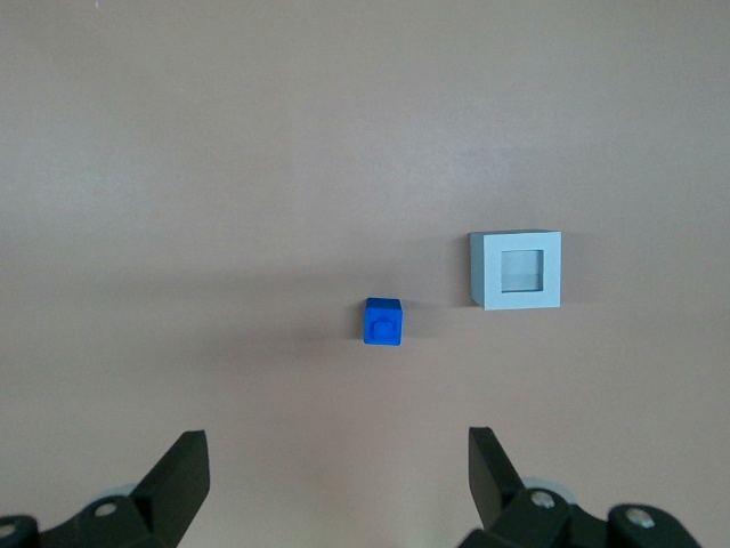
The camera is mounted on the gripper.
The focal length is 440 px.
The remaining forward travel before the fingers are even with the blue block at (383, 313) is 383 mm.
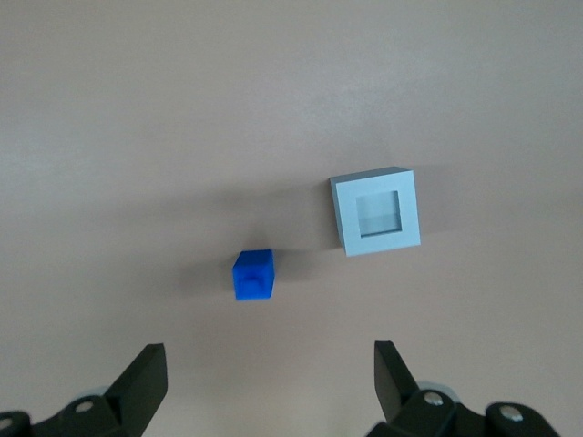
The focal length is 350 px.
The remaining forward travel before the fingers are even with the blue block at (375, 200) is 274 mm.
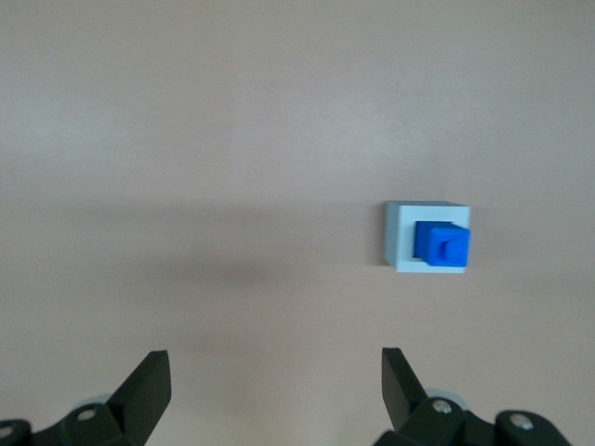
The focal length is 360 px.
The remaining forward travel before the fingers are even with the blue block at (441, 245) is 266 mm.
